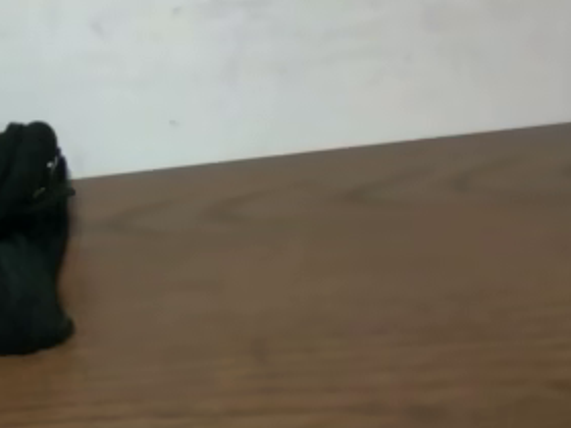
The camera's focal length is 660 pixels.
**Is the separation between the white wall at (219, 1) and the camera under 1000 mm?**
Yes

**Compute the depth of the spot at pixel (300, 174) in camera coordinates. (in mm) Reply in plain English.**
Roughly 594 mm.

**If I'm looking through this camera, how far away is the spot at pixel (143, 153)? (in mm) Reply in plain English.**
The camera is 607 mm from the spot at pixel (143, 153).

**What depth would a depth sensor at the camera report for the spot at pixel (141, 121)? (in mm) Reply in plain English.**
It's roughly 593 mm from the lens.

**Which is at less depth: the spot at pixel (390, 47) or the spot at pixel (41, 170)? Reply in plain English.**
The spot at pixel (41, 170) is nearer the lens.

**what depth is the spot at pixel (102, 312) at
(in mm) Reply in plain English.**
About 415 mm from the camera.

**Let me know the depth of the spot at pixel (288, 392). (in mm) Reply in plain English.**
Looks like 350 mm.

